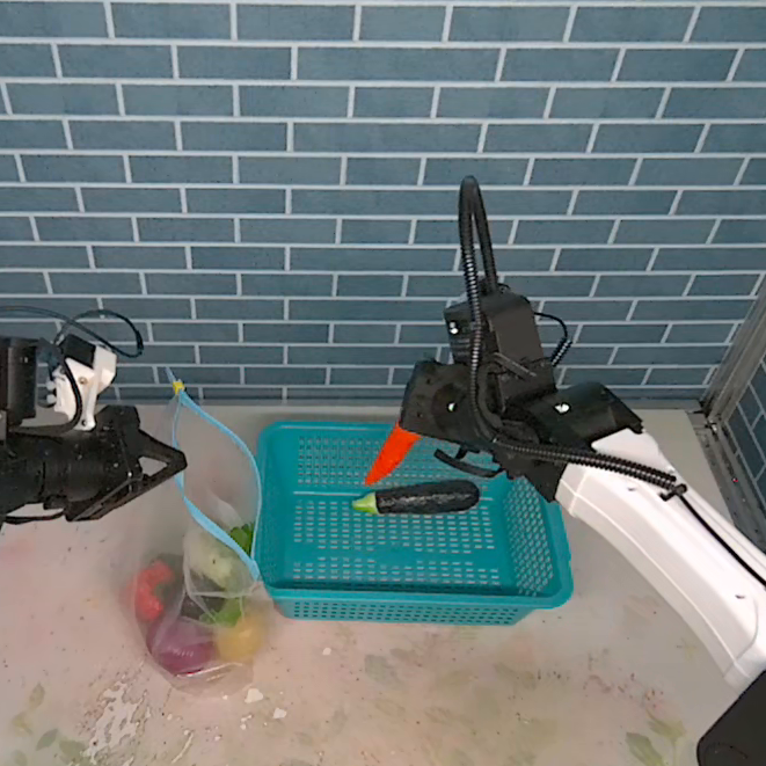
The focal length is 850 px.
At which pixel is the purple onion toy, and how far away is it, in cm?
(182, 646), 91.8 cm
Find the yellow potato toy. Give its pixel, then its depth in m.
(245, 635), 0.912 m
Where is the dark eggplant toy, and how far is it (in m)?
(391, 503), 1.084 m
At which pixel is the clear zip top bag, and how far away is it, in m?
(212, 618), 0.838 m
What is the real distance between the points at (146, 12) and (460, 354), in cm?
50.1
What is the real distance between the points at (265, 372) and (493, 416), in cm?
62.5
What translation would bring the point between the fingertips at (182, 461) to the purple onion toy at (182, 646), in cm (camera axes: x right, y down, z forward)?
-1.8, 19.5, 15.4
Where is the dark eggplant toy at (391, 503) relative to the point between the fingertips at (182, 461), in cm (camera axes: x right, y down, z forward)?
22.8, 4.6, 32.0
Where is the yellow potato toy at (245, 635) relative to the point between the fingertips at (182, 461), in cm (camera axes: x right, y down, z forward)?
5.0, 18.2, 14.8
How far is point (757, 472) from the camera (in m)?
1.192
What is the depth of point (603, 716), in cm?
95.1
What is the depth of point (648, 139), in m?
0.960
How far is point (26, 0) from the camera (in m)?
0.847
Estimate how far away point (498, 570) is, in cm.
105.8
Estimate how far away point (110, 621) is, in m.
1.012
